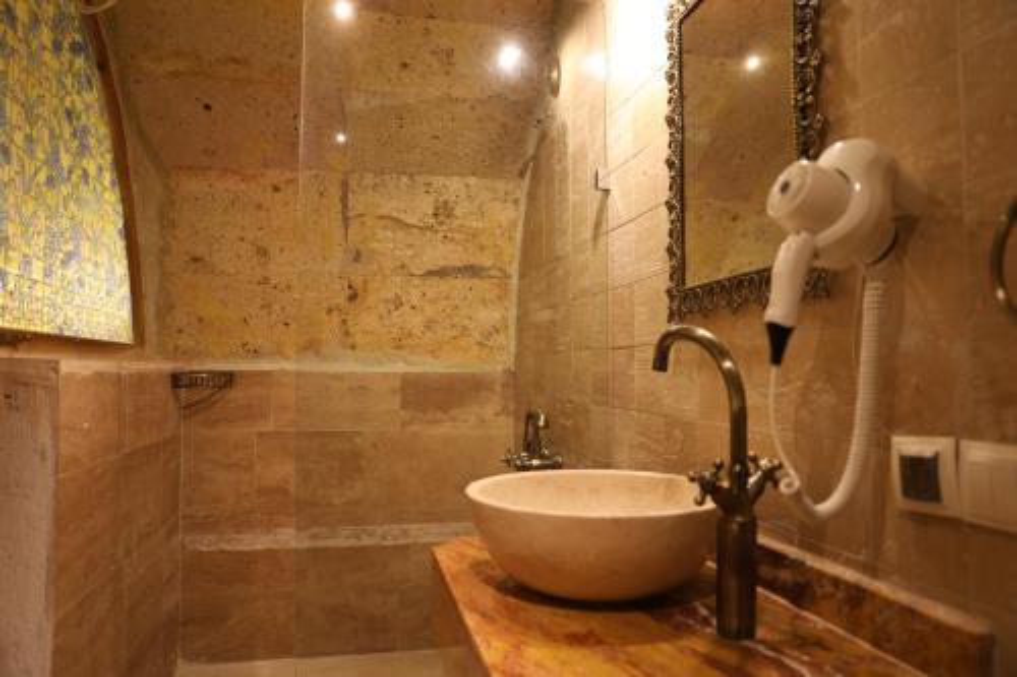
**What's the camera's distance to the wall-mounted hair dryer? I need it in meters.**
Approximately 0.88 meters.

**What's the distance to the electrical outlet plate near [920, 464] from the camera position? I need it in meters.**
Approximately 0.86 meters.

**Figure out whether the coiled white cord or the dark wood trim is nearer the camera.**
The coiled white cord.

